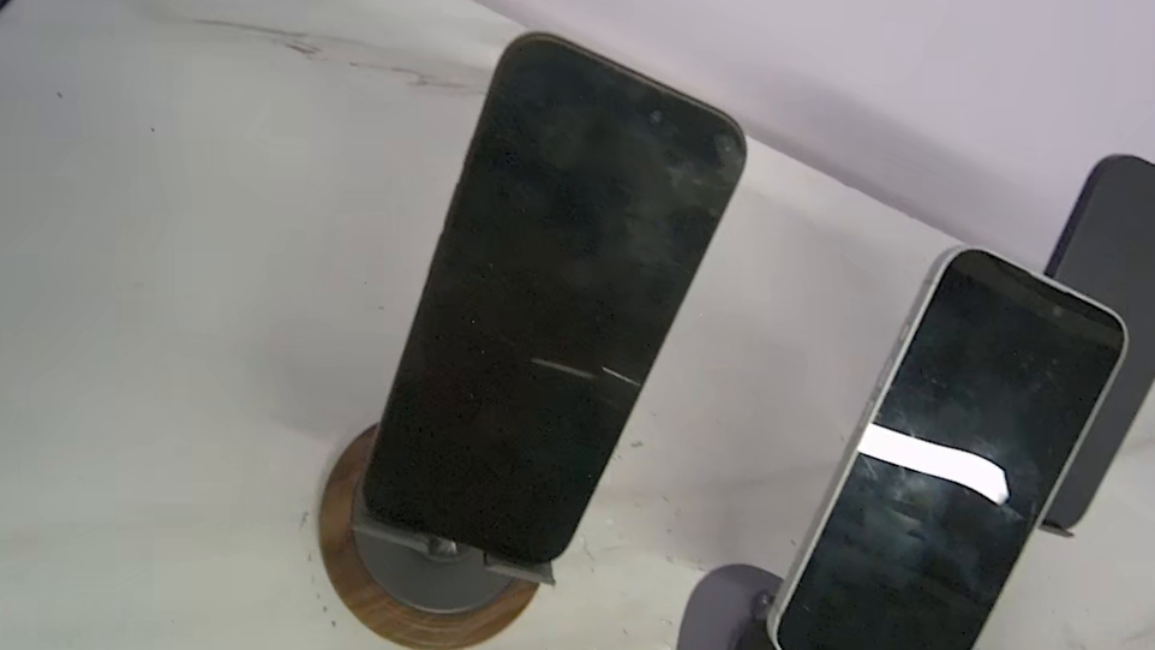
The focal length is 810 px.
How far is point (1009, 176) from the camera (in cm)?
53.3
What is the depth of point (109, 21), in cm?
38.6
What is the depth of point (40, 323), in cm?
31.5
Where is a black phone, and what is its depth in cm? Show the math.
Position in the image: (604, 165)
Opposite edges: (463, 543), (635, 74)
Size in pixels = sqrt((635 - 463)**2 + (543 - 74)**2) = 500 px
Actual size ~ 14.4 cm
Depth = focal length * actual size / size in pixels = 810 * 14.4 / 500 = 23.3 cm
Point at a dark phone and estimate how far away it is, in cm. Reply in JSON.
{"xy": [1148, 225], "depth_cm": 32.9}
